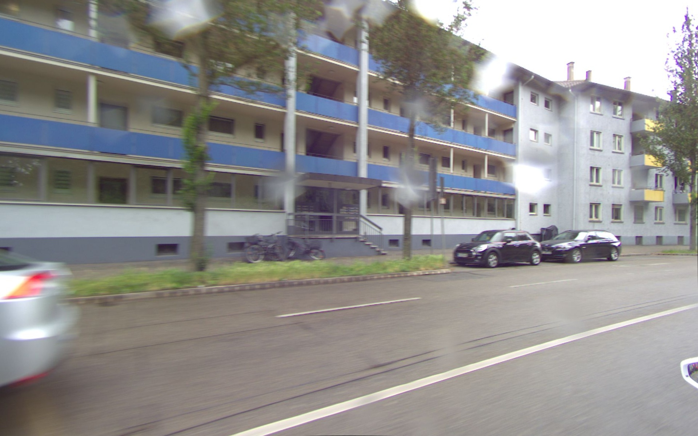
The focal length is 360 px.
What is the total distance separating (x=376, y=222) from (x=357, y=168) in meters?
2.85

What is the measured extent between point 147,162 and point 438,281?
1039cm

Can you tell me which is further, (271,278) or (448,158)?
(448,158)

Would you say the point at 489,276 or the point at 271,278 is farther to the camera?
the point at 489,276

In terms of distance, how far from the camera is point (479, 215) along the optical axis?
75.7 feet

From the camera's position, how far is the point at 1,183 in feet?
37.0

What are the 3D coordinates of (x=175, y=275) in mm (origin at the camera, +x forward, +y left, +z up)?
(8367, 4126, -1226)

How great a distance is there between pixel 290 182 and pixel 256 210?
182 cm

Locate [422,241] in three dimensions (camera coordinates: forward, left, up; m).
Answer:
(20.32, -4.03, -1.15)

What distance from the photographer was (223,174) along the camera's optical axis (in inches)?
593

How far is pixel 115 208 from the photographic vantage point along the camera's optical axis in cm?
1178

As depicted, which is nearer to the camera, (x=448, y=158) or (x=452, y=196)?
(x=448, y=158)

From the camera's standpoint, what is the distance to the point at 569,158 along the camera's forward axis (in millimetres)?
27849

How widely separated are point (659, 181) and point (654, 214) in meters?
2.86

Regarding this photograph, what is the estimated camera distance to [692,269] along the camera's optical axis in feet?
40.1

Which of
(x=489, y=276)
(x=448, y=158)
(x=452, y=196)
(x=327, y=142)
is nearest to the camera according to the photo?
(x=489, y=276)

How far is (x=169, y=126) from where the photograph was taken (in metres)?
13.9

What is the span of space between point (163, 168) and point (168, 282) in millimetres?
7218

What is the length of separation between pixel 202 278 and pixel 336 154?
11699mm

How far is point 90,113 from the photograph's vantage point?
11.6 meters

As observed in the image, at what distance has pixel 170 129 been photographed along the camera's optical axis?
45.6 ft

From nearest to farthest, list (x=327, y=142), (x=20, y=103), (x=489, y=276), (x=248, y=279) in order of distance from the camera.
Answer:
(x=248, y=279) → (x=489, y=276) → (x=20, y=103) → (x=327, y=142)

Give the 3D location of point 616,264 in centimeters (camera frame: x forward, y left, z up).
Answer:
(1387, -1027, -163)
